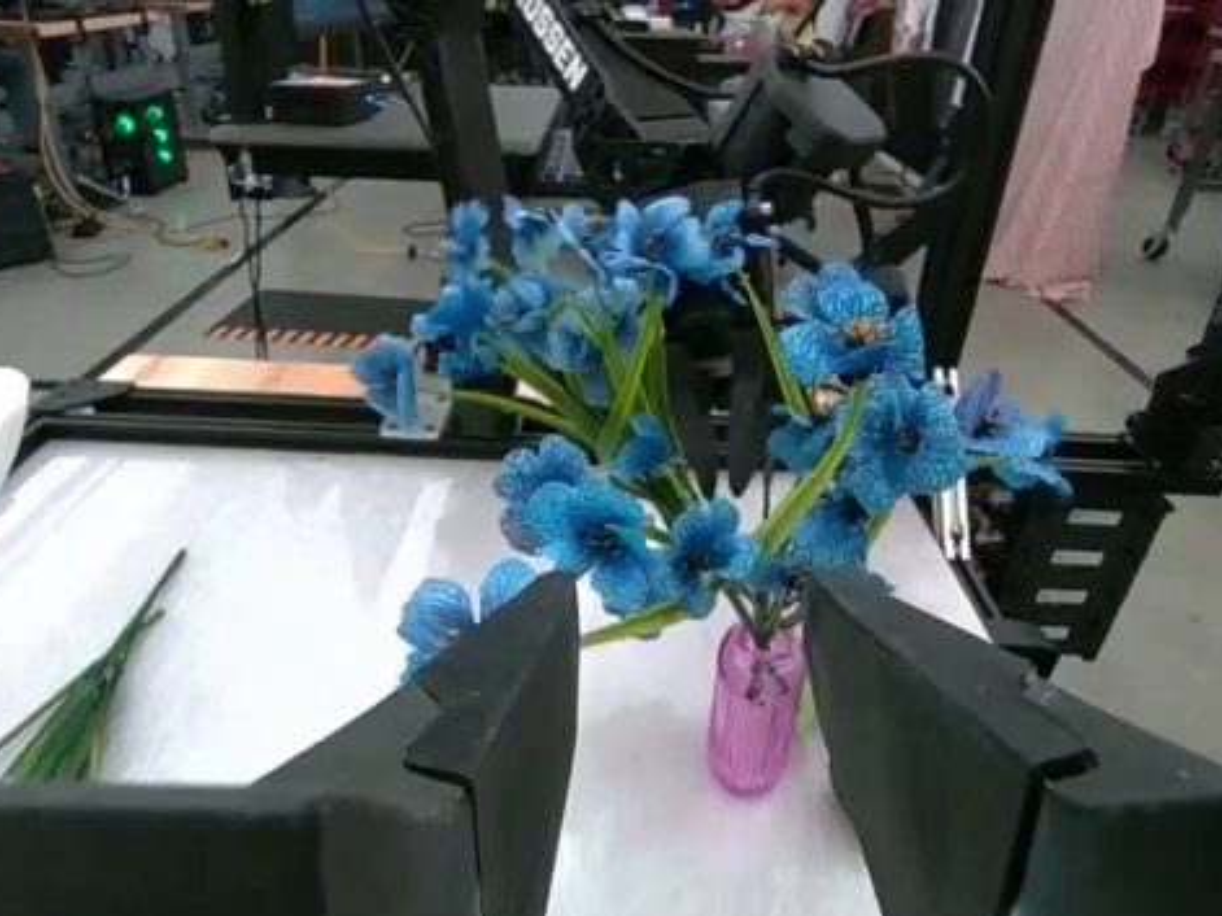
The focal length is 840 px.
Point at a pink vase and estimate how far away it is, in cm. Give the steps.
Position in the image: (751, 717)
Edges: (711, 705), (798, 717)
Apparent span = sqrt((798 - 711)^2 + (717 - 705)^2) = 88 px
Actual span: about 4.3 cm
Distance from the camera = focal length * actual span / apparent span = 840 * 4.3 / 88 = 41.0 cm
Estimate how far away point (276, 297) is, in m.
3.376
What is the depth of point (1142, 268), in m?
4.411
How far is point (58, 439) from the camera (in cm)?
70.2
